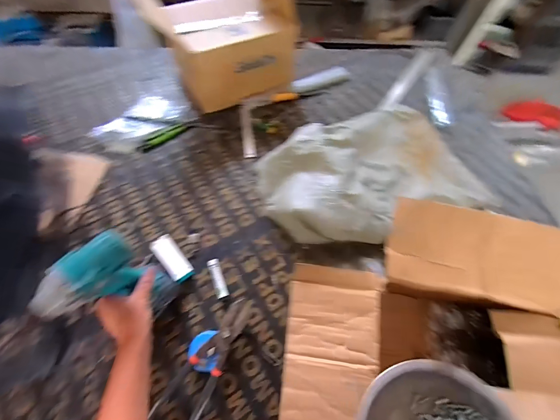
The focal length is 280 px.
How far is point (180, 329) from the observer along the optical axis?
22.73 inches

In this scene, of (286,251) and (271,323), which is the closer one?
(271,323)

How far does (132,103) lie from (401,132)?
94.1 cm

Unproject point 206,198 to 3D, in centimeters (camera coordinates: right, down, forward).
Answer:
(-19.5, -3.2, 73.1)

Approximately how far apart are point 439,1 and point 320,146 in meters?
1.80

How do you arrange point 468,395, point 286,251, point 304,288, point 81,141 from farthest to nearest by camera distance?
point 81,141, point 286,251, point 304,288, point 468,395

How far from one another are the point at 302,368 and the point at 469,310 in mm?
396

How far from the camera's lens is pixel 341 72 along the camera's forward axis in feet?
3.28

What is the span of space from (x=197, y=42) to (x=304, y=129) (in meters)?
0.40

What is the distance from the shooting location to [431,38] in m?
1.86

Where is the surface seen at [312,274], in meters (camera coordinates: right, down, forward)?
(0.058, 0.113, 0.484)

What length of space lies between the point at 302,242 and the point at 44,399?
0.57m

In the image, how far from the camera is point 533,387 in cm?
43.7

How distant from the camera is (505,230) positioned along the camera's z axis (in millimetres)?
470

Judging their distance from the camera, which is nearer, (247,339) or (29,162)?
(247,339)

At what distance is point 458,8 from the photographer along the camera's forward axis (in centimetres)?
172.2

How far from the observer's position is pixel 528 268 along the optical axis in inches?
18.51

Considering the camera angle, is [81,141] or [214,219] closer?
[214,219]

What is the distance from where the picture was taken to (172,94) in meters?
1.11

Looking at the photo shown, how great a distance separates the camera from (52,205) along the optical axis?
680 mm

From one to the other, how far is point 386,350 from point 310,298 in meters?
0.25

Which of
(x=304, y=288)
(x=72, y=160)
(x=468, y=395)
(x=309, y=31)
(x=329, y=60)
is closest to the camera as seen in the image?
(x=468, y=395)

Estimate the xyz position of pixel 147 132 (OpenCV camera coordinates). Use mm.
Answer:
(-394, -230, 822)
